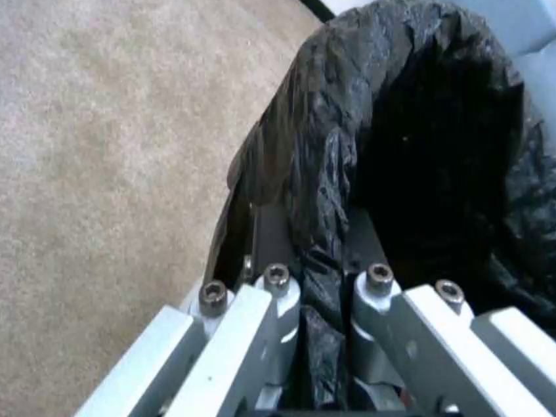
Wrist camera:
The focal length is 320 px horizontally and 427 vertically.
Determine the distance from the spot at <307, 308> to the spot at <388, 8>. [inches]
roughly 4.0 in
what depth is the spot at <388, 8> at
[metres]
The camera is 0.133 m from the spot at <388, 8>.
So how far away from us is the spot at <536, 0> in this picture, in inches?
45.9 in.
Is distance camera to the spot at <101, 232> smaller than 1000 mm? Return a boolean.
true
